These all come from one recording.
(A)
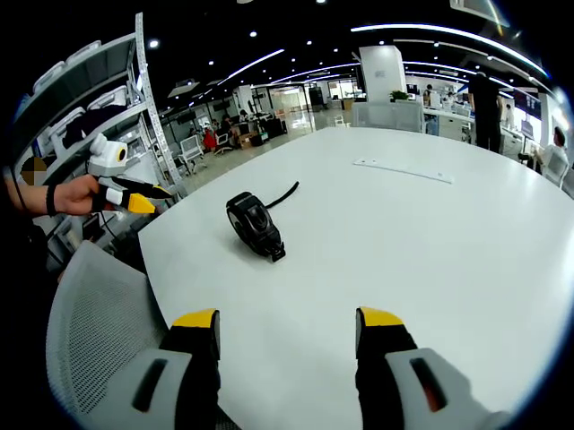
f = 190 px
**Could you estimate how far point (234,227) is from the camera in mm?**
310 mm.

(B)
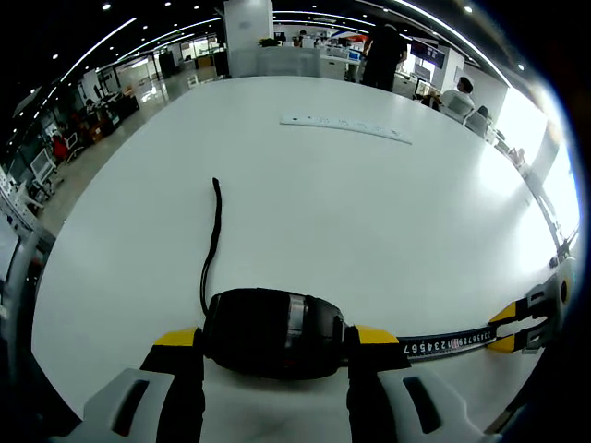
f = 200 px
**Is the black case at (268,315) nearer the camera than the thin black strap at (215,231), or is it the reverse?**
The black case.

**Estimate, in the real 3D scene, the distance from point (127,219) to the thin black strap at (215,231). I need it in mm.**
165 mm.

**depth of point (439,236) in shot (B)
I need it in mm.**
201 mm.

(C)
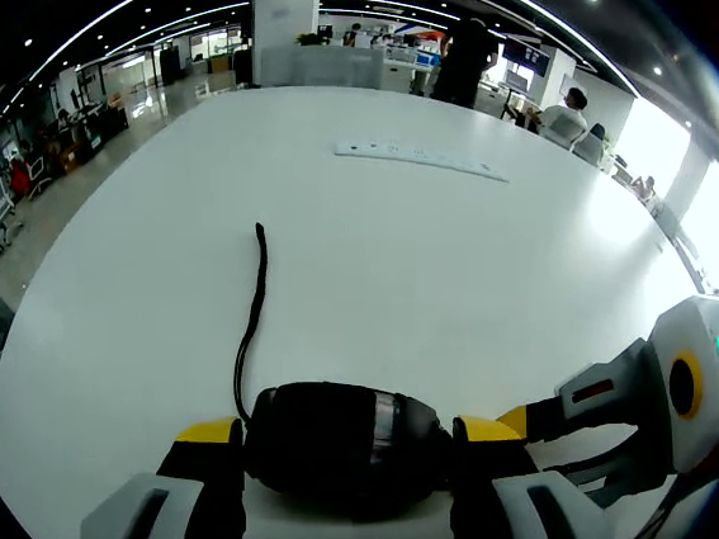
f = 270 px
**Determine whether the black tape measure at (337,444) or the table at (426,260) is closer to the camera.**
The black tape measure.

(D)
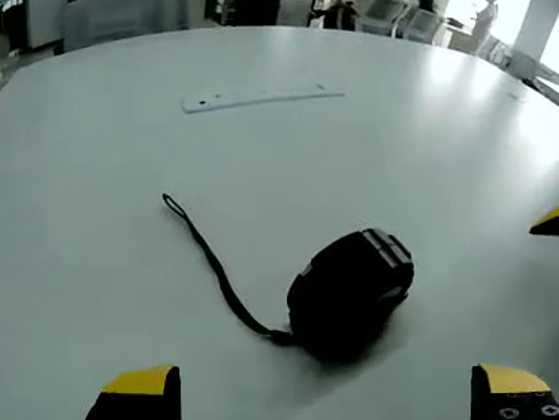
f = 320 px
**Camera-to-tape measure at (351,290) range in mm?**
178 mm.

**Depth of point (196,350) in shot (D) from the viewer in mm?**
208 mm.

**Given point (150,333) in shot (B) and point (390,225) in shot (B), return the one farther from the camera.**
Point (390,225) in shot (B).

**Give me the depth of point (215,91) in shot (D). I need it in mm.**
502 mm.

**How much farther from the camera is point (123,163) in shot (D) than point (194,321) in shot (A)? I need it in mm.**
267 mm.

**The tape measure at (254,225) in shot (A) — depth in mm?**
264 mm.

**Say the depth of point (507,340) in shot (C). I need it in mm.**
196 mm.

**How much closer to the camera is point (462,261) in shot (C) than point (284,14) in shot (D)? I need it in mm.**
3347 mm.

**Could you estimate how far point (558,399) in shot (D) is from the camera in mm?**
162 mm.

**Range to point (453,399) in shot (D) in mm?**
180 mm.

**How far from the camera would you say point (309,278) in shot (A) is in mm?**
240 mm.

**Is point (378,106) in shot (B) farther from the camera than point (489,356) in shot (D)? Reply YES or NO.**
YES.

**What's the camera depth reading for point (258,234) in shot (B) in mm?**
207 mm.

